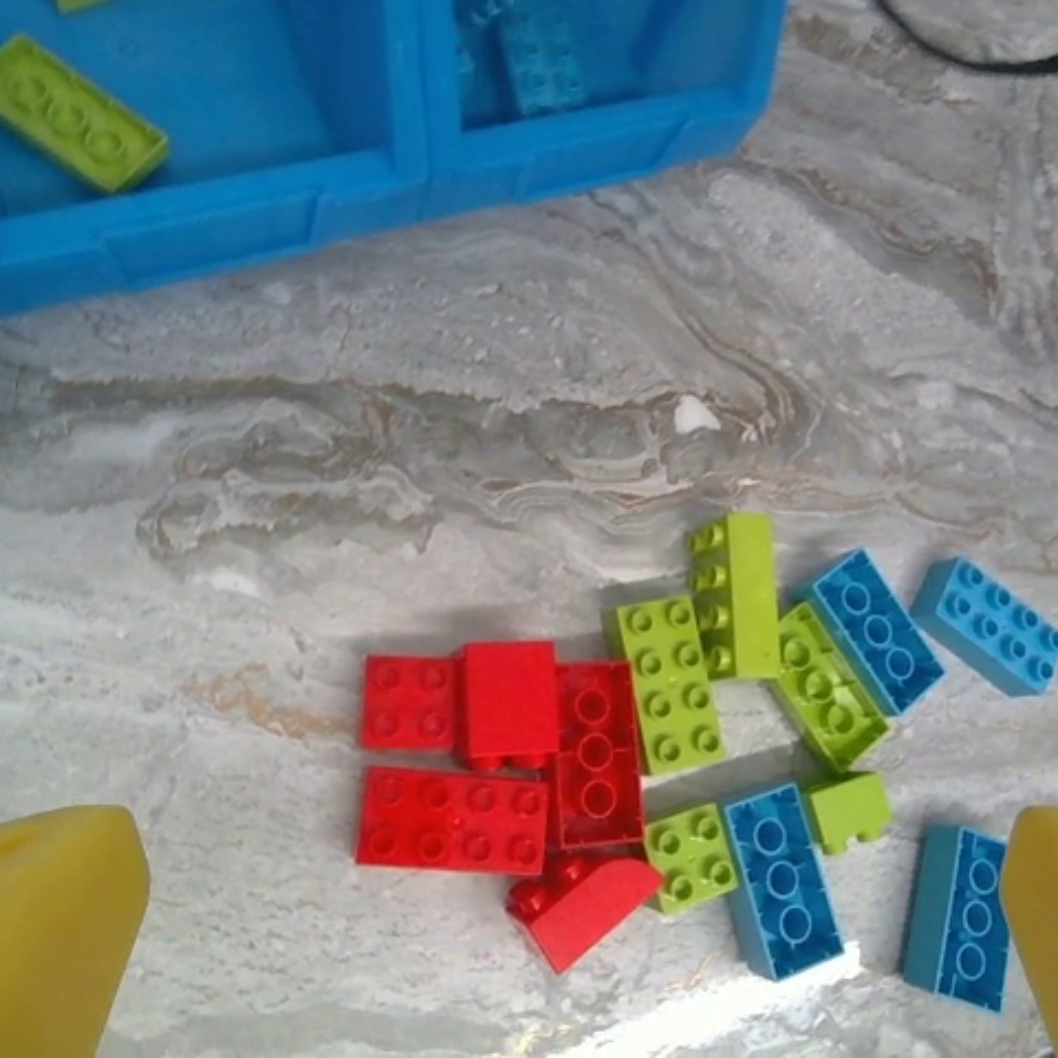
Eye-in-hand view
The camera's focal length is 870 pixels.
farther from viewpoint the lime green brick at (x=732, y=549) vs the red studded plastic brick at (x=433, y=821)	the lime green brick
